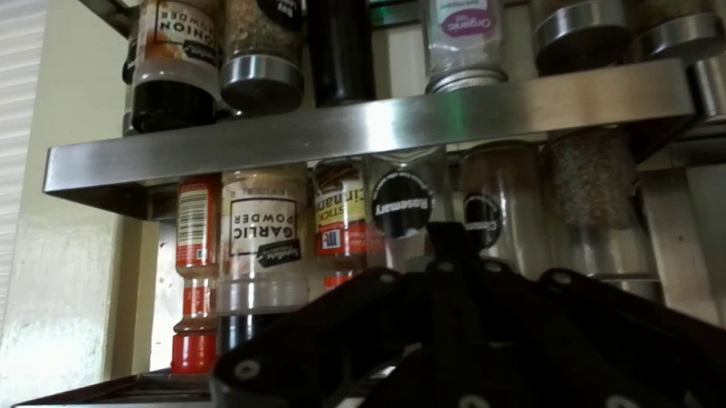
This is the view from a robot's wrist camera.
1. is pixel column 179, row 74 nearer to camera compared to pixel column 671, row 135
No.
2. Pixel column 689, row 91 is how far from pixel column 671, row 135? I need it in cm. Just the number.
2.3
3. Roughly how far is pixel column 252, row 283 from pixel column 287, row 226 in the actual scene? I need it in cm. Just the number.
3.1
4. Is pixel column 689, row 91 more distant from the camera than 30 cm?
No.
5. Give me the difference in range between pixel column 287, row 226 and pixel column 574, row 100, the first being farther. I need it in cm. Just the number.
3.1
6. Please estimate how far pixel column 574, row 100 lies from pixel column 5, row 364. I need it in cm. Just the number.
36.6
